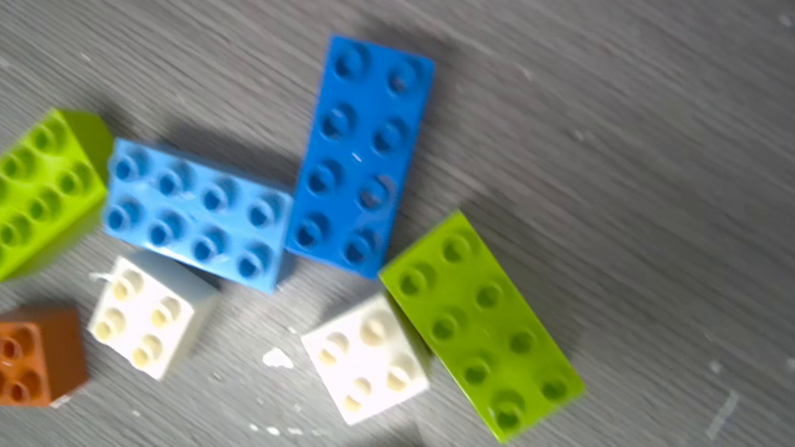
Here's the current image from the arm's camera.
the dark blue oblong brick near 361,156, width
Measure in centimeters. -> 3.1
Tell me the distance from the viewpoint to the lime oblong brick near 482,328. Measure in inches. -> 5.0
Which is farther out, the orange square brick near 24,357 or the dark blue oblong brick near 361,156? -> orange square brick
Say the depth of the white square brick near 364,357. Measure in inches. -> 5.4
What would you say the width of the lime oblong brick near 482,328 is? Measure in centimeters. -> 2.9
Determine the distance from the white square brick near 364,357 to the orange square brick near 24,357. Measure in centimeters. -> 13.1
